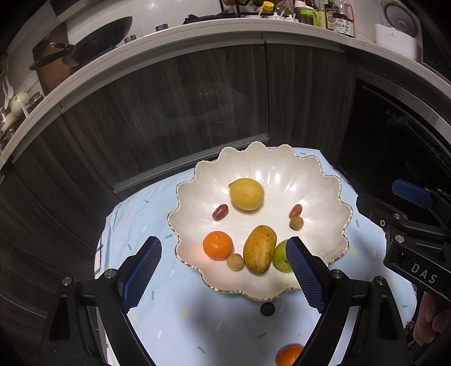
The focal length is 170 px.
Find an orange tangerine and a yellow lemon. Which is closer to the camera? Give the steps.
Orange tangerine: at (218, 244), depth ≈ 24.2 cm
Yellow lemon: at (246, 191), depth ≈ 28.1 cm
Compare the depths: 24.2 < 28.1
Closer: orange tangerine
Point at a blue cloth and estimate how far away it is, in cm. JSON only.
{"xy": [187, 323], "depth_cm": 20.1}
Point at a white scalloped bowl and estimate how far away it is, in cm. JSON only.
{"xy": [290, 179], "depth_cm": 32.3}
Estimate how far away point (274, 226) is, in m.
0.29
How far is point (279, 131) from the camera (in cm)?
57.4
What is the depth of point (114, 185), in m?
0.51
